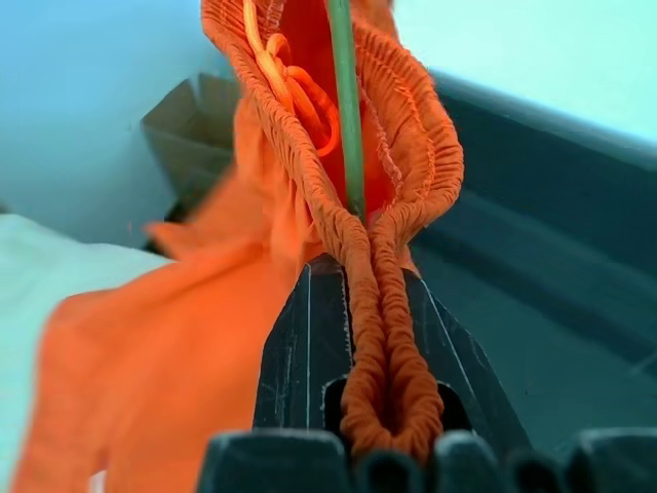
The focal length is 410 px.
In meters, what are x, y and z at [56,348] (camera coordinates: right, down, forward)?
(-0.203, 0.078, 0.305)

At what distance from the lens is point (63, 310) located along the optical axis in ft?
1.074

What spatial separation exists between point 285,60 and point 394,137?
0.157 ft

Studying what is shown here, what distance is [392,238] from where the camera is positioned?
3.15 inches

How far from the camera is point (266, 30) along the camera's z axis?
0.137m

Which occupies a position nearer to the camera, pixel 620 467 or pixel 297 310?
pixel 620 467

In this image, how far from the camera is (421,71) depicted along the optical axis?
12.0 cm

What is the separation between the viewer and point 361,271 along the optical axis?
2.81 inches

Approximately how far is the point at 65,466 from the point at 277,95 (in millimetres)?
277

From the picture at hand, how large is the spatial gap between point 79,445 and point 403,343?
292 mm

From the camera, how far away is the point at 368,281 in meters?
0.070

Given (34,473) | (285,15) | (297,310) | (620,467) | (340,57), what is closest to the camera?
(620,467)

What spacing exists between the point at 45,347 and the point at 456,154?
33.5 cm

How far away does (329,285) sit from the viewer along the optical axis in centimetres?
7.2

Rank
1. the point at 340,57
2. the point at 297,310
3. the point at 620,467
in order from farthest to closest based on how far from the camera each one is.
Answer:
the point at 340,57
the point at 297,310
the point at 620,467

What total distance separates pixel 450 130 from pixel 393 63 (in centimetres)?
3.0

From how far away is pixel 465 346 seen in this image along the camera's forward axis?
65 mm

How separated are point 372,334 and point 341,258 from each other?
0.021 meters

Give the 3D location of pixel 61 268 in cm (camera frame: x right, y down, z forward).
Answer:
(-24.1, 2.1, 36.8)

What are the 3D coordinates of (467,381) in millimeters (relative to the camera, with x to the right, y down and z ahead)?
(22, 20, 60)

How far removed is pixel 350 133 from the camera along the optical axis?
102 mm

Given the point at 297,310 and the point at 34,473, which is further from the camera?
the point at 34,473

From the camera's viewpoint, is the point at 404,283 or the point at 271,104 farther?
the point at 271,104
